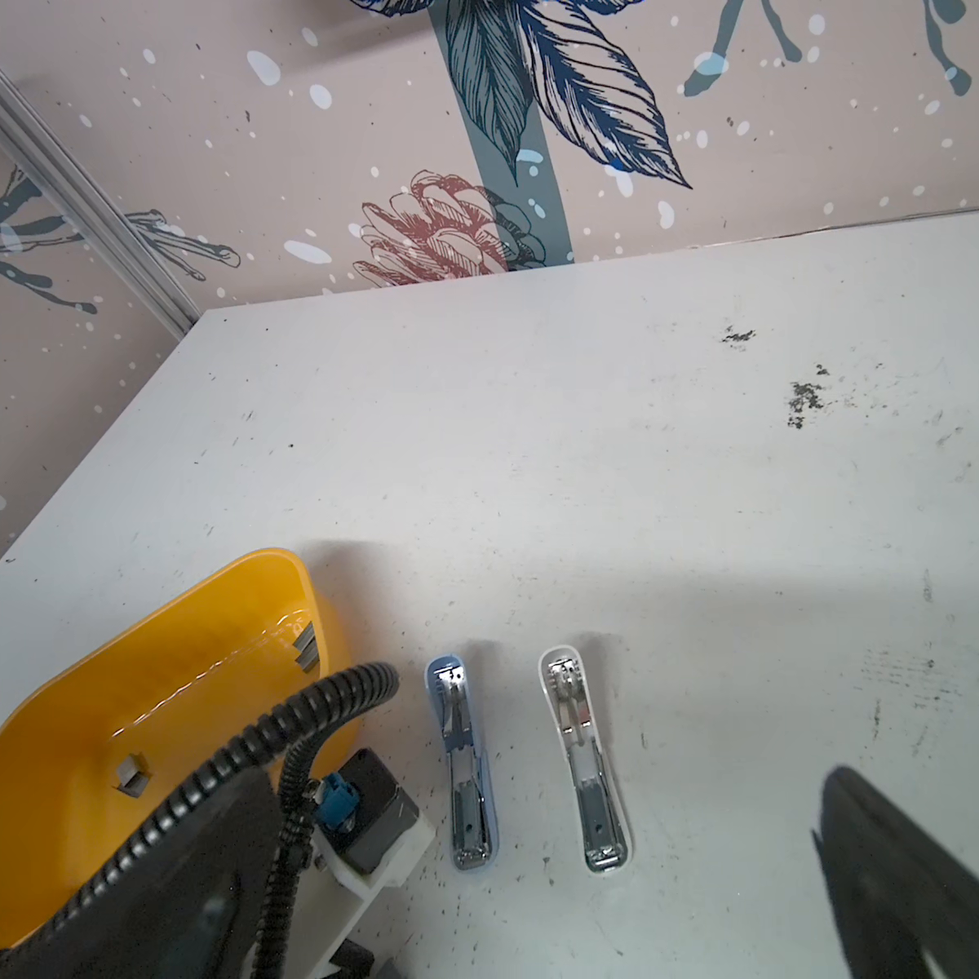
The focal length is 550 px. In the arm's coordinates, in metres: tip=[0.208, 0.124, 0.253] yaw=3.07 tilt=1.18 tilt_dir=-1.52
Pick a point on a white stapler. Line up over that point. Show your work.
White stapler: pixel (588, 762)
Going straight down, the gripper lands at: (684, 909)
Offset right in the picture: about -0.042 m
Offset up in the picture: about 0.063 m
Picture right, in the arm's axes = (cos(yaw), sin(yaw)) = (cos(3.07), sin(3.07)) = (-0.997, 0.072)
Picture up, in the arm's axes = (-sin(yaw), cos(yaw)) = (-0.072, -0.997)
Move = offset right * picture right + offset up * picture up = -0.042 * (-0.997, 0.072) + 0.063 * (-0.072, -0.997) = (0.037, -0.066) m
New position = tip + move = (0.208, 0.124) + (0.037, -0.066) = (0.245, 0.058) m
Length of the move = sqrt(0.037^2 + (-0.066)^2) = 0.076 m
Lined up before the move (within 0.02 m)? 0.076 >= 0.02, so no
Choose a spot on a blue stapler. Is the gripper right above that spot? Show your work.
Blue stapler: pixel (469, 762)
Going straight down, the gripper lands at: (684, 909)
Offset right in the picture: about -0.114 m
Offset up in the picture: about 0.069 m
Picture right, in the arm's axes = (cos(yaw), sin(yaw)) = (cos(3.07), sin(3.07)) = (-0.997, 0.072)
Picture up, in the arm's axes = (-sin(yaw), cos(yaw)) = (-0.072, -0.997)
Move = offset right * picture right + offset up * picture up = -0.114 * (-0.997, 0.072) + 0.069 * (-0.072, -0.997) = (0.109, -0.077) m
New position = tip + move = (0.208, 0.124) + (0.109, -0.077) = (0.317, 0.047) m
Length of the move = sqrt(0.109^2 + (-0.077)^2) = 0.133 m
Lined up (within 0.02 m)? 0.133 >= 0.02, so no
